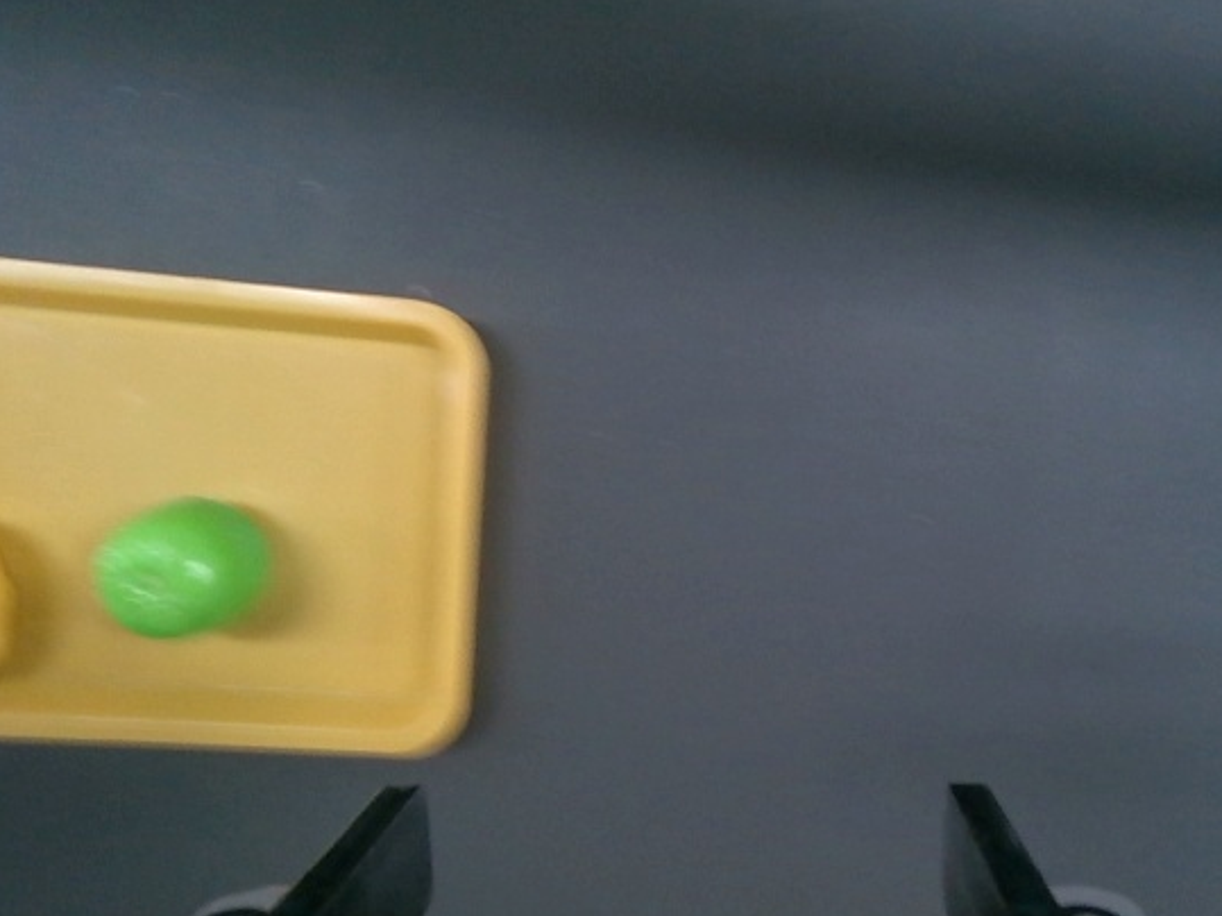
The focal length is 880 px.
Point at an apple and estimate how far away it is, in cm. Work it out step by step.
Pixel: (184, 567)
Edge pixels: (167, 504), (199, 632)
Size in the image = √((199 − 167)² + (632 − 504)²) = 132 px
Actual size ≈ 7.1 cm
Depth = focal length × actual size / size in the image = 880 × 7.1 / 132 = 47.3 cm
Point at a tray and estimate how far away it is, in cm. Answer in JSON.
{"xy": [338, 413], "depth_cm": 51.3}
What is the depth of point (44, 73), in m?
0.473
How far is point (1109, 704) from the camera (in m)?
0.597
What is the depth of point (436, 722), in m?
0.517
